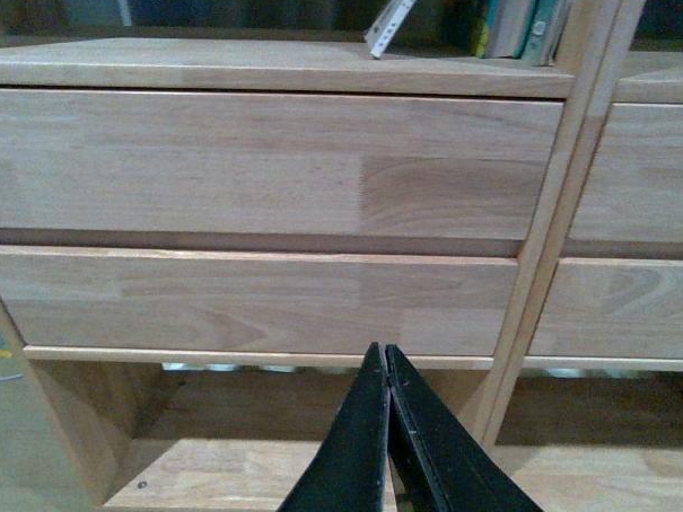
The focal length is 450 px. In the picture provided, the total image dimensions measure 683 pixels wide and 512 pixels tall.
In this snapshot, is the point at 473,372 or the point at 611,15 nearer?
the point at 611,15

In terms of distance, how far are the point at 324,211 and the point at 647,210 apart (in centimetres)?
30.1

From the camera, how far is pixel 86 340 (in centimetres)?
50.9

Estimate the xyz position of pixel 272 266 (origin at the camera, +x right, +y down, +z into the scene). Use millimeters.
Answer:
(-69, 11, 451)

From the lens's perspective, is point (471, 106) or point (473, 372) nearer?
point (471, 106)

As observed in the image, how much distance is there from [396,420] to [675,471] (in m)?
0.982

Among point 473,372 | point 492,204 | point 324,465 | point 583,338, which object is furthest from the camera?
point 473,372

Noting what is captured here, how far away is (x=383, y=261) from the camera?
0.449 metres

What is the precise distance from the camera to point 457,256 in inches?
18.01

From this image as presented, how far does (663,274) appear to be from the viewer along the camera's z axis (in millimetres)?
459

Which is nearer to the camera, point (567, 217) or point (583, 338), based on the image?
point (567, 217)

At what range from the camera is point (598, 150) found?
0.388 m

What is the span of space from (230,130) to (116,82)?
96 mm

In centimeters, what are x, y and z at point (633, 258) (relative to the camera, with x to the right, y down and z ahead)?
(30.0, 0.3, 45.9)

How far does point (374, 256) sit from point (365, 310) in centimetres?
6.5

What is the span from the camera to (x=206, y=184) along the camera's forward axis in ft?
1.328

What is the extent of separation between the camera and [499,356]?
52.2 centimetres

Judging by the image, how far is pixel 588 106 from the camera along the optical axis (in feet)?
1.209

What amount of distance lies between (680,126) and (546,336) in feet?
0.802

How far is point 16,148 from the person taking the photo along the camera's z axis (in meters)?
0.388

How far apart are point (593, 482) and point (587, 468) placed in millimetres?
25

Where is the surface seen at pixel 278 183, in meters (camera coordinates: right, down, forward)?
(-0.056, -0.065, 0.403)

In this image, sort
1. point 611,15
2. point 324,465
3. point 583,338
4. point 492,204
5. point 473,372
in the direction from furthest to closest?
1. point 473,372
2. point 583,338
3. point 492,204
4. point 611,15
5. point 324,465
